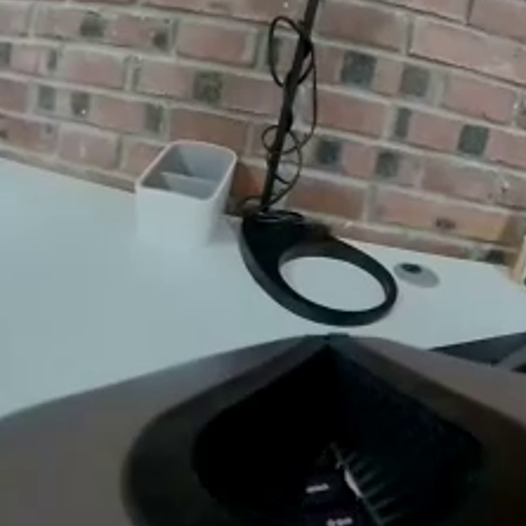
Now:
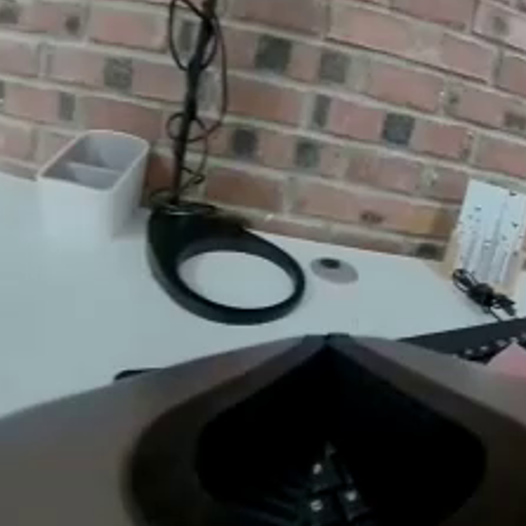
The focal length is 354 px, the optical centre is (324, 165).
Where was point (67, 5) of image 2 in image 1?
[154, 21]
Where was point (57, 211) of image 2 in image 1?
[151, 218]
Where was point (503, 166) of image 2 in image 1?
out of view
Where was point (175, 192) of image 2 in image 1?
[265, 200]
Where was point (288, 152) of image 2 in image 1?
[370, 162]
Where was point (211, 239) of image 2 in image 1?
[304, 245]
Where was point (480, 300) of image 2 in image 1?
out of view
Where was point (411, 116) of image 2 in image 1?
[486, 128]
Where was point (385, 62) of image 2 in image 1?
[462, 76]
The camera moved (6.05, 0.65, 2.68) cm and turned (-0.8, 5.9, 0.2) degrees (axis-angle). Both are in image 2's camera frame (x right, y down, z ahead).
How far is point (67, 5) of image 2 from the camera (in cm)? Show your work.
Same point in image 1: (154, 21)
Lens distortion: too large to triangulate
Estimated depth: about 38.1 cm
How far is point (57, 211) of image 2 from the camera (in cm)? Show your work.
Same point in image 1: (151, 218)
Lens distortion: too large to triangulate
Estimated depth: about 32.2 cm
